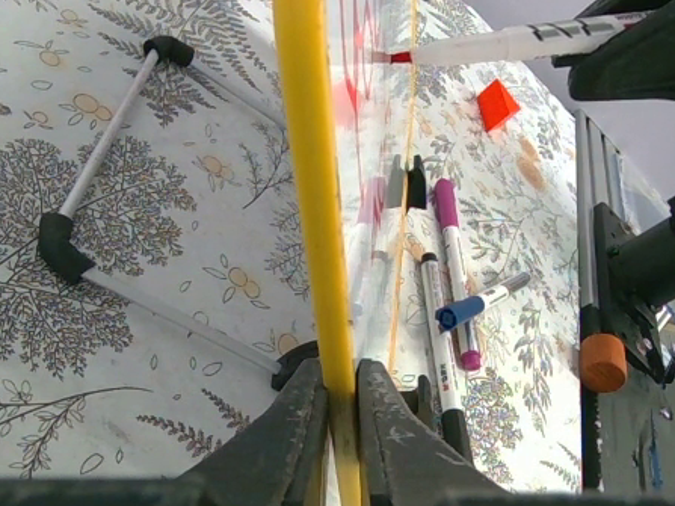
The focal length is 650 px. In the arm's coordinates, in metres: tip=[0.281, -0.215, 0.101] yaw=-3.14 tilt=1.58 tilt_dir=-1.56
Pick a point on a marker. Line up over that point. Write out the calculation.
Marker: pixel (567, 37)
Going straight down, the gripper lands at: (163, 504)
Error right in the picture ≈ 0.035 m
Error up in the picture ≈ 0.102 m
Picture right, in the arm's axes = (cos(yaw), sin(yaw)) = (cos(-3.14), sin(-3.14)) = (-1.000, -0.002)
Picture up, in the arm's axes = (-sin(yaw), cos(yaw)) = (0.002, -1.000)
Move = error right · picture right + error up · picture up = 0.035 · (-1.000, -0.002) + 0.102 · (0.002, -1.000) = (-0.035, -0.102) m
Goal = tip + move = (0.281, -0.215) + (-0.035, -0.102) = (0.246, -0.317) m
Distance to move = √((-0.035)² + (-0.102)²) = 0.108 m
Lined up to begin with (within 0.02 m)? 0.108 ≥ 0.02, so no
